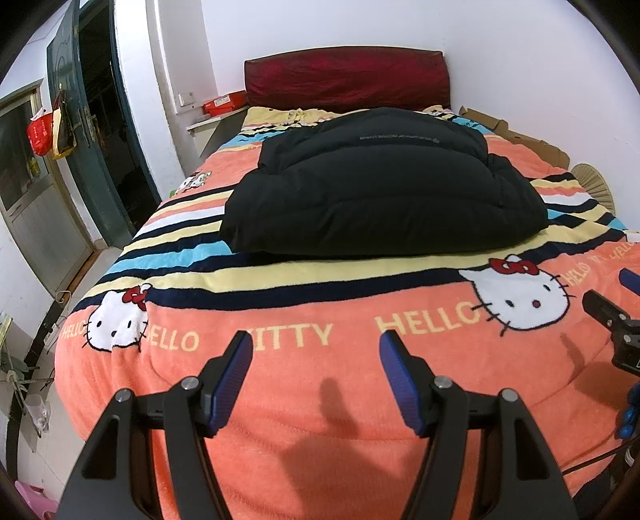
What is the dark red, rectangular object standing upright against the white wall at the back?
It is the headboard of a bed.

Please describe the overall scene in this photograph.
The photograph shows a bedroom with white walls, where a bed is covered by a coral blanket featuring colourful stripes and cartoon cat faces. A puffy black item rests on the bed, and an open dark door with bags hanging from it stands to the left. Black gripper jaws with blue inner pads extend into the foreground.

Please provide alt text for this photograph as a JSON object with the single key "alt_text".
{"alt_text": "A black padded item lies on a bed covered with a coral, striped Hello Kitty blanket, with dark gripper jaws in the foreground."}

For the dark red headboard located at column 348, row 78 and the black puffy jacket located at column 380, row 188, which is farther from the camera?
The dark red headboard.

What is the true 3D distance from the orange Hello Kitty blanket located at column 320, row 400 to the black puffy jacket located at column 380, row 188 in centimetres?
Around 23.3 cm.

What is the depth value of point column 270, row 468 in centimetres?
Around 12.3 cm.

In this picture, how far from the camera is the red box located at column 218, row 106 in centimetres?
Around 129.6 cm.

